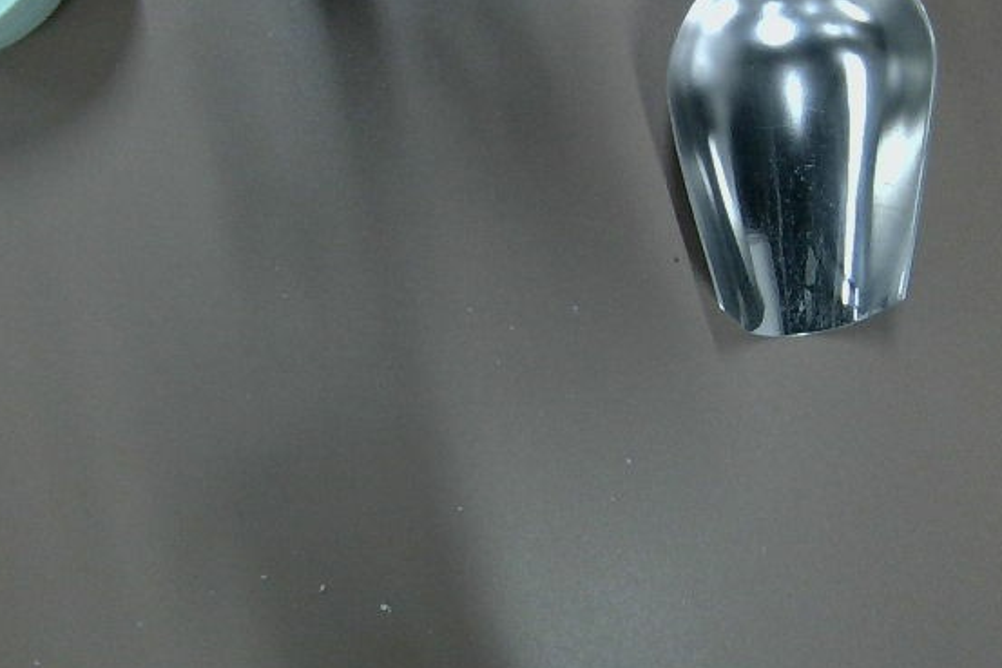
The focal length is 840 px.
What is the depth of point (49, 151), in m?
0.365
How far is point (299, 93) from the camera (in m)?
0.359
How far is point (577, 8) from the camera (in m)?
0.353
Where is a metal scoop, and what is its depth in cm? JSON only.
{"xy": [803, 53], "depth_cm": 30.9}
